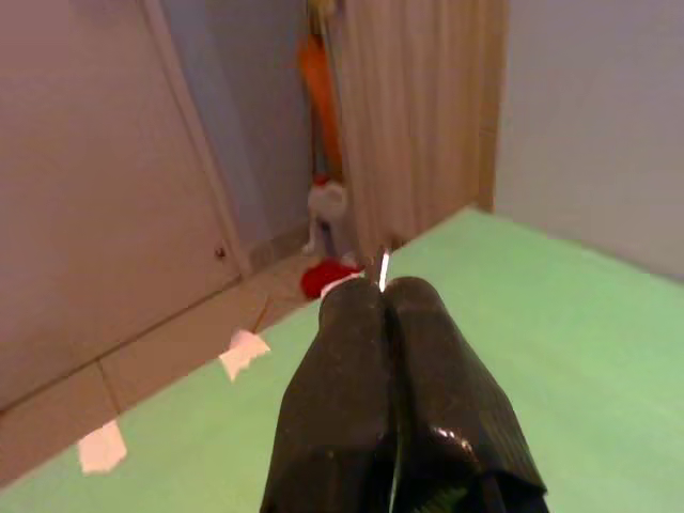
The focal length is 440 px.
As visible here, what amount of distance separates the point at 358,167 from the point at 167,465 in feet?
2.54

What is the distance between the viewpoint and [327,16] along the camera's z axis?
34.68 inches

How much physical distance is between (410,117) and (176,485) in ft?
2.41

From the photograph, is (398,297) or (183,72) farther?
(183,72)

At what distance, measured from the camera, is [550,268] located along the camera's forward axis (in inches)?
18.48

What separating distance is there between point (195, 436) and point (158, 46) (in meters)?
0.93

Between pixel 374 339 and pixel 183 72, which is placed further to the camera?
pixel 183 72

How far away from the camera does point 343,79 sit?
92.3cm

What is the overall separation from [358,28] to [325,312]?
35.39 inches

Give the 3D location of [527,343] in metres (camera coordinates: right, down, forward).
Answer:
(0.165, 0.077, 0.390)

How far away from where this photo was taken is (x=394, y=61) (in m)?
0.83

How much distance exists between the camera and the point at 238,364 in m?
0.42

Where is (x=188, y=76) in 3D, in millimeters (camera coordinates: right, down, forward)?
(-373, -438, 1035)

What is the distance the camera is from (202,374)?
1.364 feet

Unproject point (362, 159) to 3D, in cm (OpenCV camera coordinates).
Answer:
(4.2, -22.2, 97.7)

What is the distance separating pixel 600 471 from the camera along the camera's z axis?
11.43 inches

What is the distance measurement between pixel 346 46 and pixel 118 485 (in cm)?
84.1

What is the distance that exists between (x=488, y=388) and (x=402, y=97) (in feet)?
2.81

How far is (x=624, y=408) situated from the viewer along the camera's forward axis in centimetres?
32.3

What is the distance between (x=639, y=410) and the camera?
0.32 metres
